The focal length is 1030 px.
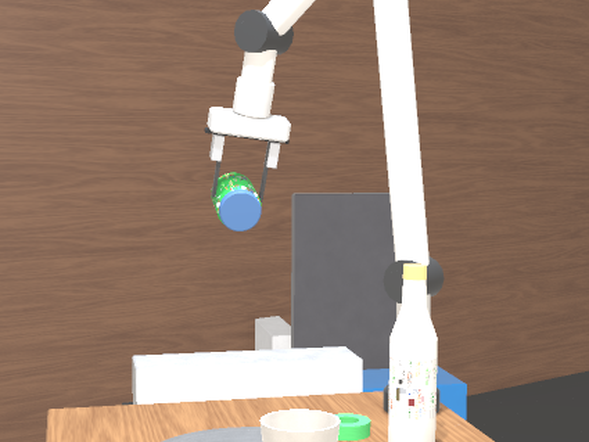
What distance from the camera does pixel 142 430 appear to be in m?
1.365

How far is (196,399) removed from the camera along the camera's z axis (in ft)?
7.837

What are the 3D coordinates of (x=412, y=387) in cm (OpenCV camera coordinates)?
(14.6, 20.7, 127.1)

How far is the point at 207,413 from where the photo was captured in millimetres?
1447

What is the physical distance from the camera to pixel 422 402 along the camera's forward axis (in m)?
1.274

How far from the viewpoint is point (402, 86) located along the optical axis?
1.417 metres

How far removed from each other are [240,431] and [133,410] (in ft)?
0.756

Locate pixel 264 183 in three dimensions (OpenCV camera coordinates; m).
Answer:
(-0.047, -0.058, 1.606)

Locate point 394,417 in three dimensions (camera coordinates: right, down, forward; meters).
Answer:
(0.126, 0.248, 1.288)

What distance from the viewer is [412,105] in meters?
1.424

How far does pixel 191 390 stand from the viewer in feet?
7.824

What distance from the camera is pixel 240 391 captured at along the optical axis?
2.410m

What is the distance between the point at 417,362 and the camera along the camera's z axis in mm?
1268
